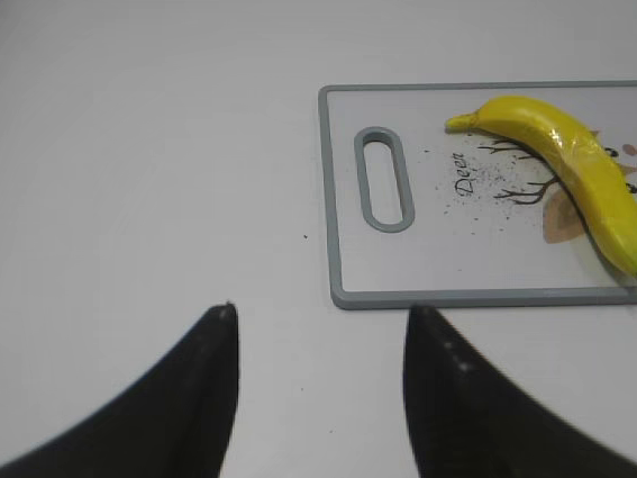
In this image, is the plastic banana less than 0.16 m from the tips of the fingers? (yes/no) no
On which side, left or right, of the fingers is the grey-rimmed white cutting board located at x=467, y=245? right
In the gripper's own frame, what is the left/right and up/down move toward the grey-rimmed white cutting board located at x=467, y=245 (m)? right: 0.108 m and down: 0.096 m
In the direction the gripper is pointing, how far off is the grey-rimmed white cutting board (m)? 0.259 m
